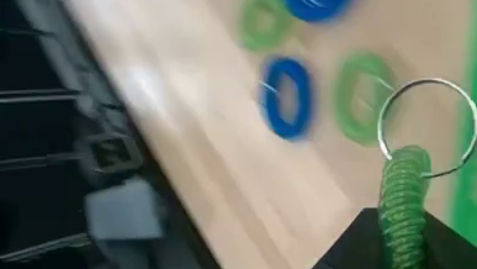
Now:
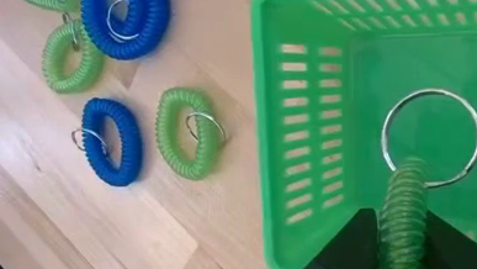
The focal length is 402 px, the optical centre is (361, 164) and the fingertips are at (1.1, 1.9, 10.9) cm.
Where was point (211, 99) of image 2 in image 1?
[389, 68]
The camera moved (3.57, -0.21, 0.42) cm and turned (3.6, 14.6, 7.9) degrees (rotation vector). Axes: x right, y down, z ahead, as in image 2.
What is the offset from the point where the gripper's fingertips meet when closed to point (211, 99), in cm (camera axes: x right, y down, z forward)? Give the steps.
Match in image 1: (389, 68)
Lens distortion: small
Without the rotation = (389, 68) rotated by (-3.6, -14.6, -7.9) degrees = (274, 97)
Disparity in x = 274 − 211 = 63 px
Pixels from centre = 274 − 361 = -87 px
Depth = (focal length × move right − pixels from centre × move ahead) ÷ disparity = (402 × 3.57 − (-87) × 0.42) ÷ 63 = (1435.14 − (-36.54)) ÷ 63 = 1471.68 ÷ 63 = 23.4 cm
Right of the camera = (x − centre x) × depth ÷ focal length = (211 − 361) × 23.4 ÷ 402 = -8.7 cm
Down from the camera = (y − centre y) × depth ÷ focal length = (99 − 164) × 23.4 ÷ 402 = -3.8 cm
Offset = (right, down, depth) − fingertips = (-8.7, -3.8, 23.4) − (1.1, 1.9, 10.9) = (-9.8, -5.7, 12.5) cm
Would the fingertips close on that exact spot? no
